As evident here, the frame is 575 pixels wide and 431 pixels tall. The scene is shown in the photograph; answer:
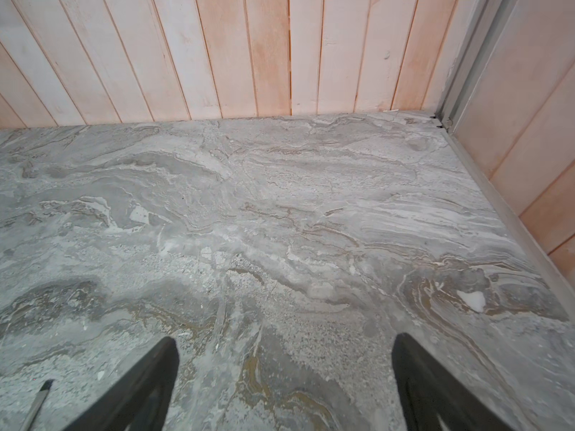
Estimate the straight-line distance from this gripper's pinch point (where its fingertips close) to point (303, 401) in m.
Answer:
0.11

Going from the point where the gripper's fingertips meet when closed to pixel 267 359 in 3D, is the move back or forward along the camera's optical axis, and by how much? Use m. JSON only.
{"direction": "forward", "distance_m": 0.096}

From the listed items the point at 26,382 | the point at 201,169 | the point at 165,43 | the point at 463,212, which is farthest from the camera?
the point at 165,43

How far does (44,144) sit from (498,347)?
0.67m

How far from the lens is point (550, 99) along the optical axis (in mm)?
274

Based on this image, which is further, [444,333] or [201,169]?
[201,169]

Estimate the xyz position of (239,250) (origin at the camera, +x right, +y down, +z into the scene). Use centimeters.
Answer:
(-5.2, 3.5, 25.5)

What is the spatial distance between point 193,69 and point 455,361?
0.50 m

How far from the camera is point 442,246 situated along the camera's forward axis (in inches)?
9.70

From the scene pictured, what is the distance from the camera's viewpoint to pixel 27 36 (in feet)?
1.26

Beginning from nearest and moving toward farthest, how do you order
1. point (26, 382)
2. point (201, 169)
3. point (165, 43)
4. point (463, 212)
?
point (26, 382) < point (463, 212) < point (201, 169) < point (165, 43)

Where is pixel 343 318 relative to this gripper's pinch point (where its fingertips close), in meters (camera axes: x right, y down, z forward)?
(0.050, 0.033, 0.113)

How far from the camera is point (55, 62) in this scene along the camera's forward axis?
41.0 cm

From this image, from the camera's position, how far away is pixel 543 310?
0.20m

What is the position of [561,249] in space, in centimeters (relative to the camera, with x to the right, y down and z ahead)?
(29.8, 3.4, 26.9)

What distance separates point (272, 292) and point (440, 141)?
31.9 centimetres

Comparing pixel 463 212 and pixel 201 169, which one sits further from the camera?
pixel 201 169

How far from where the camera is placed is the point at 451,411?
66 millimetres

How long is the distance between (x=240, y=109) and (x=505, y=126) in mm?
412

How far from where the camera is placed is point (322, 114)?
426mm

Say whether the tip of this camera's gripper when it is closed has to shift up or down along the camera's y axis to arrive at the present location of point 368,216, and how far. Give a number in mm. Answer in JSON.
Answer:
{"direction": "up", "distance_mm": 49}

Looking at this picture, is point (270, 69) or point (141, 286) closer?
point (141, 286)

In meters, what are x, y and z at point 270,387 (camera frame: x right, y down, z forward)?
(-0.013, 0.119, 0.179)

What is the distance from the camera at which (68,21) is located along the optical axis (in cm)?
36.9

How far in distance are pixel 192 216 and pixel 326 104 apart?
0.31 meters

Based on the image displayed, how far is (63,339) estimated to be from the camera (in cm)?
20.6

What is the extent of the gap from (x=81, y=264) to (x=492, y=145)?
54.4 cm
